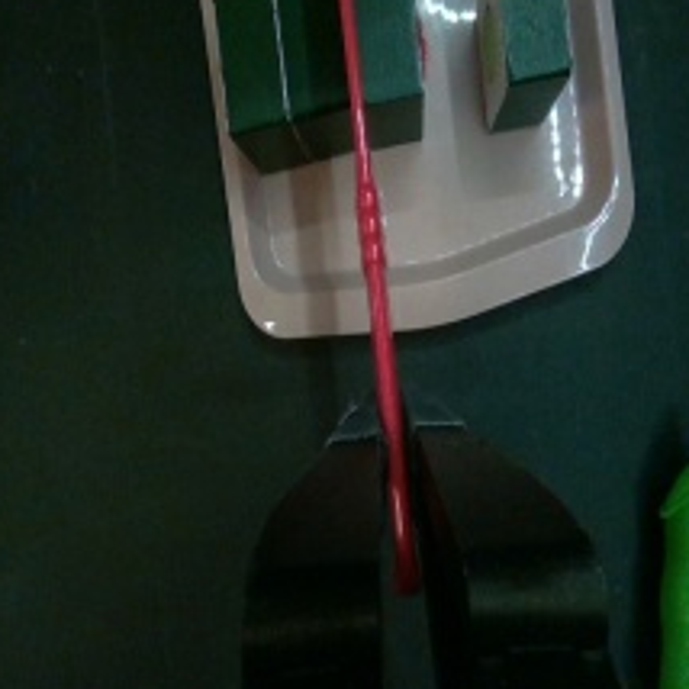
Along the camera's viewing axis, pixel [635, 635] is 19 cm out.
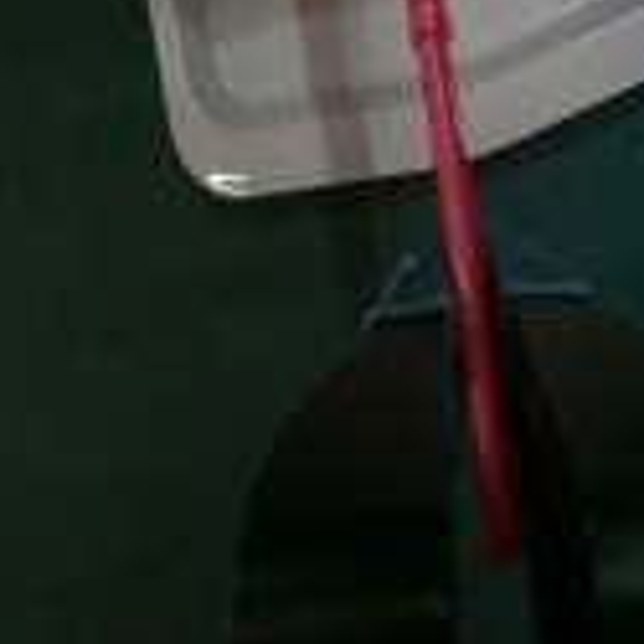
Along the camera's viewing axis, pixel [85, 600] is 25 cm out.
